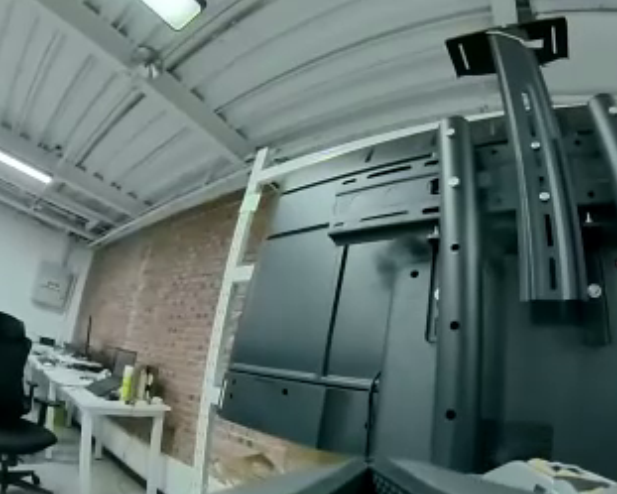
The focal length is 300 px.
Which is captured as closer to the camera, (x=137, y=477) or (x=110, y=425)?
(x=137, y=477)

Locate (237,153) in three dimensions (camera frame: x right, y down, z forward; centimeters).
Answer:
(-59.1, -77.4, 252.8)

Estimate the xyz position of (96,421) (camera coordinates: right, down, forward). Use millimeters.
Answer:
(-2293, 1662, 2527)

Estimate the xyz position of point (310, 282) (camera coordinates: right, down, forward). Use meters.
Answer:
(0.003, 0.070, 0.592)

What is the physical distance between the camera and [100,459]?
7.040 ft

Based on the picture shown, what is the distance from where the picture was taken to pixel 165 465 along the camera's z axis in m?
1.74

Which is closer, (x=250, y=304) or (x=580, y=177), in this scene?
(x=580, y=177)

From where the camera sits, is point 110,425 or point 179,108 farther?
point 110,425

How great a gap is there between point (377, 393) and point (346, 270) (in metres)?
0.23

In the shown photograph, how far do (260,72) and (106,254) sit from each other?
3.67 metres

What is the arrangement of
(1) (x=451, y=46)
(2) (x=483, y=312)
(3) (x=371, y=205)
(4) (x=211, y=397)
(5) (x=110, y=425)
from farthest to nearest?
(5) (x=110, y=425), (4) (x=211, y=397), (1) (x=451, y=46), (3) (x=371, y=205), (2) (x=483, y=312)

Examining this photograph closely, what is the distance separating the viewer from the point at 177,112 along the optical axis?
2125 millimetres

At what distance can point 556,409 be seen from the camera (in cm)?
22.6

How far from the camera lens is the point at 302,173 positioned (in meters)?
0.84

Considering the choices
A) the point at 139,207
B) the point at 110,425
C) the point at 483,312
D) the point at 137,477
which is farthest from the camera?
the point at 139,207

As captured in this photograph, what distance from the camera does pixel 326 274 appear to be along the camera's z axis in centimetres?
57.7

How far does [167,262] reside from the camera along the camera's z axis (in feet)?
9.39

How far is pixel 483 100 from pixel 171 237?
2.88m

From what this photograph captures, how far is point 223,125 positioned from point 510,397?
8.518 feet

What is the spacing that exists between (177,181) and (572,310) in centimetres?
357.5

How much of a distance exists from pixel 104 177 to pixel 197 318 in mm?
2389

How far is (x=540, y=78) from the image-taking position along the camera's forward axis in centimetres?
38.8

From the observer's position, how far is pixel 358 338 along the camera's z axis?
465mm
